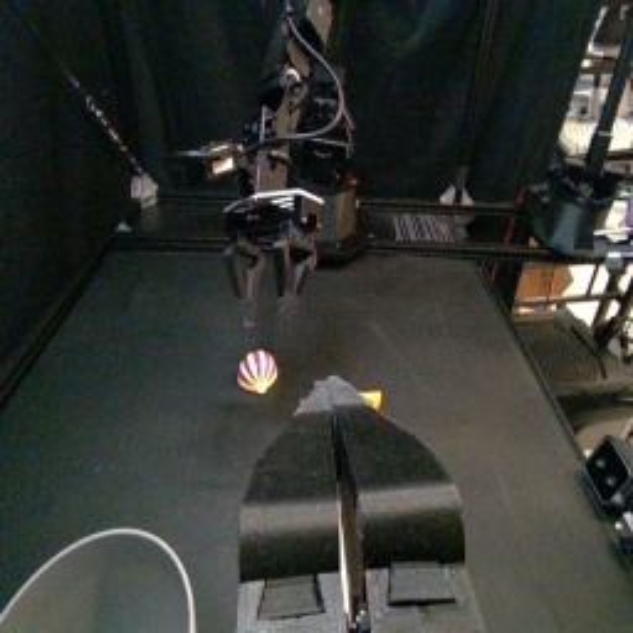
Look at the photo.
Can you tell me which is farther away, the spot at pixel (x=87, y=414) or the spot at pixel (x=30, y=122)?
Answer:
I think the spot at pixel (x=30, y=122).
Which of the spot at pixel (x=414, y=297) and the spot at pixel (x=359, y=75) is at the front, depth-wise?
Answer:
It's the spot at pixel (x=414, y=297).
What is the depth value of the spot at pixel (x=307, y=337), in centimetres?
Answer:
66.2 centimetres or so.
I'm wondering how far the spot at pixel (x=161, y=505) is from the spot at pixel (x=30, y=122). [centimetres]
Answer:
It comes to 56.7 centimetres.
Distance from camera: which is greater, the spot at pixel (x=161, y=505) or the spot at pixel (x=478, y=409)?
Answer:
The spot at pixel (x=478, y=409) is the more distant one.
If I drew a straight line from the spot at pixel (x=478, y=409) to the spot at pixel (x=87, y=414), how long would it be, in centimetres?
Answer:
55.9 centimetres
